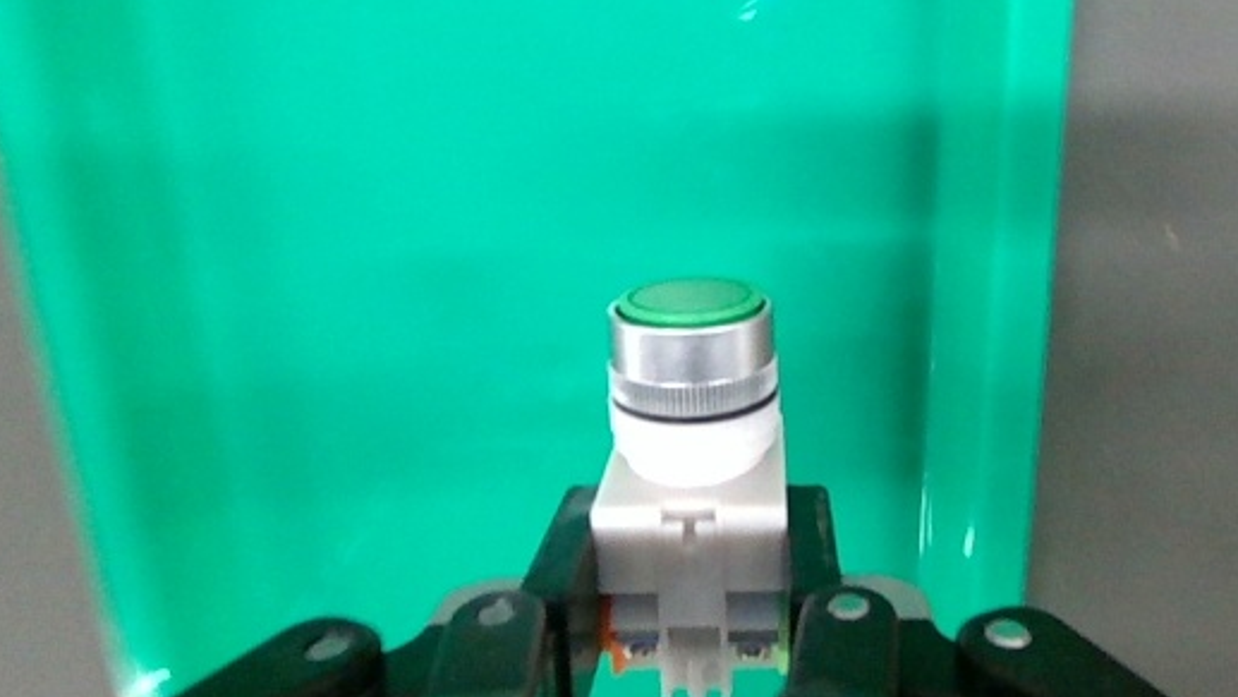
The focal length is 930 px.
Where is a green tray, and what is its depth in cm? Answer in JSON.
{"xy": [391, 53], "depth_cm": 24.9}
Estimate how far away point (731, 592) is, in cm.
14.4
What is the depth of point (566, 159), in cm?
25.6
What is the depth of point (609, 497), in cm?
14.5
